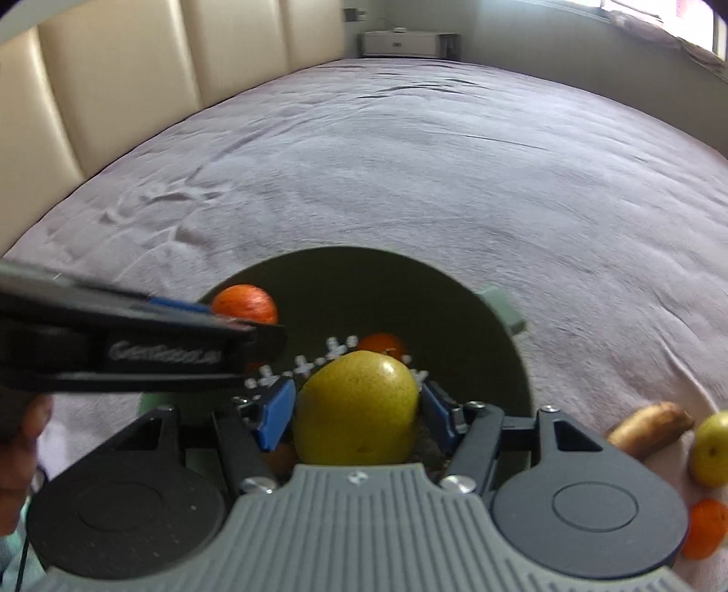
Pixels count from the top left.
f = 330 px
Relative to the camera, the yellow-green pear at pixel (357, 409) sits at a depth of 114 mm.
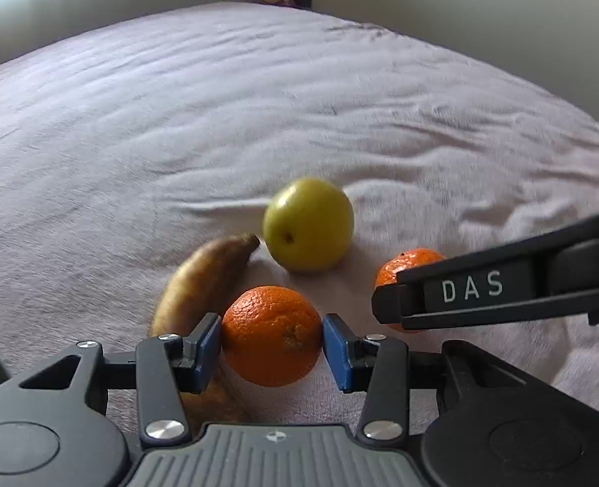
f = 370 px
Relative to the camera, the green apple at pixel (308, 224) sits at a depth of 227 mm.
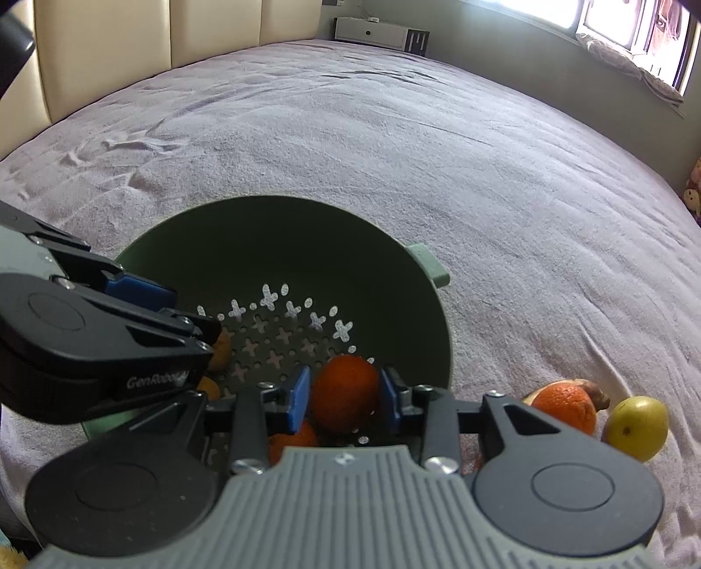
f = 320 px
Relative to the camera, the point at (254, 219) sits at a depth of 214 mm.
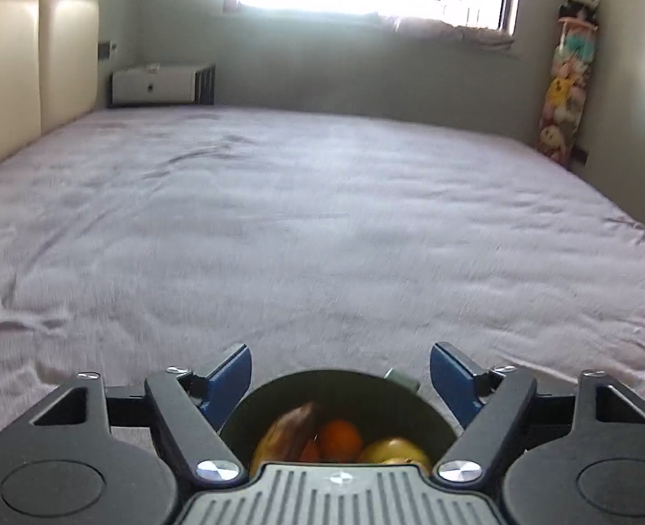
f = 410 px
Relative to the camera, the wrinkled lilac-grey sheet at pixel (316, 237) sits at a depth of 715 mm.
